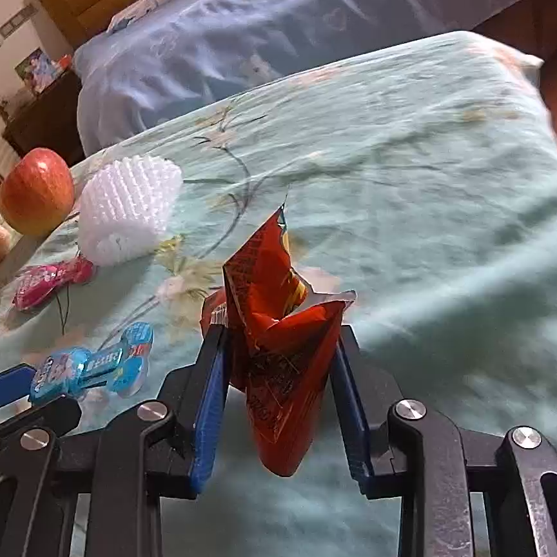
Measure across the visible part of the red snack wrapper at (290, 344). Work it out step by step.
Real span ≈ 3.0 cm
Edges: (228, 326), (332, 357)
Apparent span = sqrt((332 - 228)^2 + (357 - 326)^2) = 109 px
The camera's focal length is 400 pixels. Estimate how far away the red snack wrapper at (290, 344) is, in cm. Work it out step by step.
Depth = focal length * real span / apparent span = 400 * 3.0 / 109 = 11.0 cm
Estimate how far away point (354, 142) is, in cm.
23.2
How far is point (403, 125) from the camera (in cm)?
21.9
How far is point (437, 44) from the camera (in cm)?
26.9
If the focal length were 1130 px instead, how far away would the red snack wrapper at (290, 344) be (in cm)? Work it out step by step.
Depth = focal length * real span / apparent span = 1130 * 3.0 / 109 = 31.1 cm
